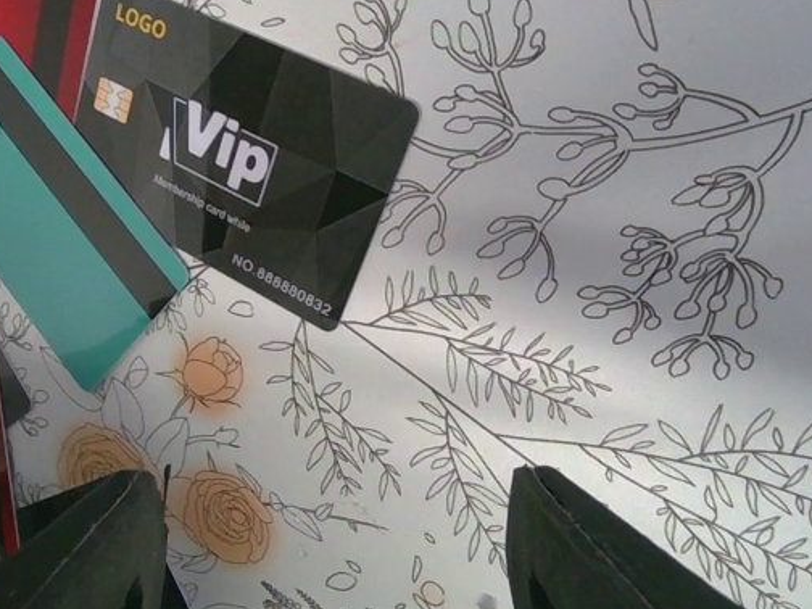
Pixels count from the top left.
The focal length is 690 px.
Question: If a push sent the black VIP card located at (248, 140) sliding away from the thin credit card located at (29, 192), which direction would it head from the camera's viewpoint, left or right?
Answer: right

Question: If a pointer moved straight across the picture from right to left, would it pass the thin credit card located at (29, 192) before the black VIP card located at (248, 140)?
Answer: no

